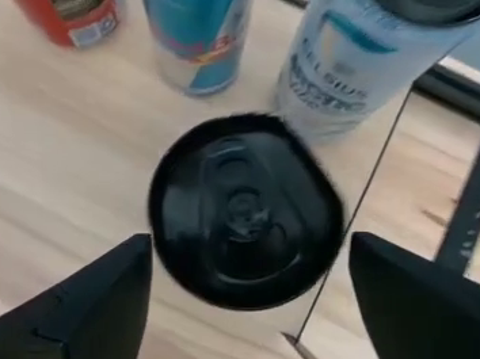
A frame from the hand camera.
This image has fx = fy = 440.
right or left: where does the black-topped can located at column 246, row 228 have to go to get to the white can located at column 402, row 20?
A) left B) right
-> B
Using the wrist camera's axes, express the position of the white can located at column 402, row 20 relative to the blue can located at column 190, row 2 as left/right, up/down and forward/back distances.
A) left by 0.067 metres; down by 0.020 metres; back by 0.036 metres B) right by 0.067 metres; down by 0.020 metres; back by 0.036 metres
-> B
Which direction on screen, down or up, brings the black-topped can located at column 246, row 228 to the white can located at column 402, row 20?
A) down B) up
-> B
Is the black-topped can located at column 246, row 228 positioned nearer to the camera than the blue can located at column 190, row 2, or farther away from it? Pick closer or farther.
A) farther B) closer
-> B
